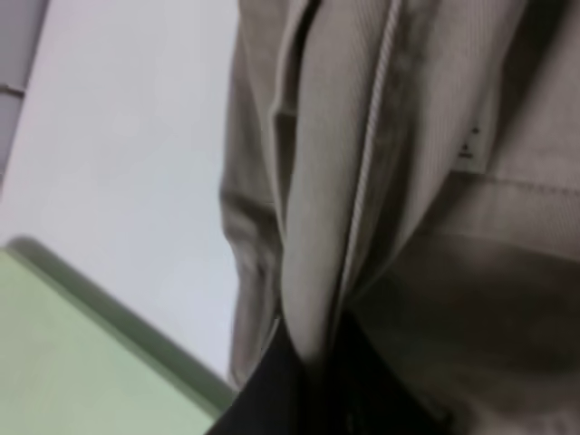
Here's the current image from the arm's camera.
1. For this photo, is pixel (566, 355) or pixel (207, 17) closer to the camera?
Pixel (566, 355)
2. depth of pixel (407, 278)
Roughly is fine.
About 177mm
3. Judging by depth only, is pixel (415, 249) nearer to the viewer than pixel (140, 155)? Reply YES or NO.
YES
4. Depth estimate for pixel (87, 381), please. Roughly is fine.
About 286mm
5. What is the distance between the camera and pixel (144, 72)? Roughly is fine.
About 275mm
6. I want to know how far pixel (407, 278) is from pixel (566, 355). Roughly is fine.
About 50mm
